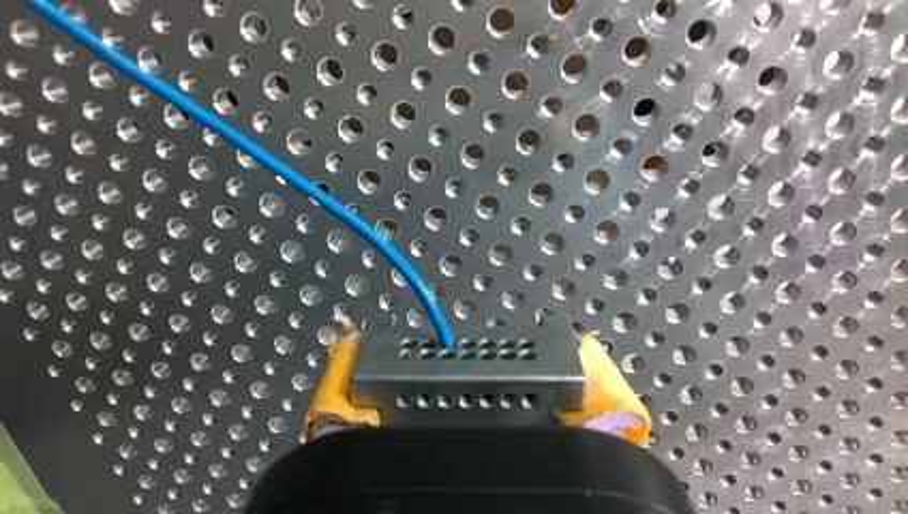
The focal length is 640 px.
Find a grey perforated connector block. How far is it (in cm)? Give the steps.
Pixel: (502, 380)
Endpoints: (354, 371), (583, 371)
Apparent span = 583 - 354 = 229 px
Real span ≈ 3.9 cm
Depth = focal length * real span / apparent span = 640 * 3.9 / 229 = 10.9 cm
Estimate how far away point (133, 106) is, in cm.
23.4
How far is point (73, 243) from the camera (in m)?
0.263
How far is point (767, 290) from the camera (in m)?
0.244
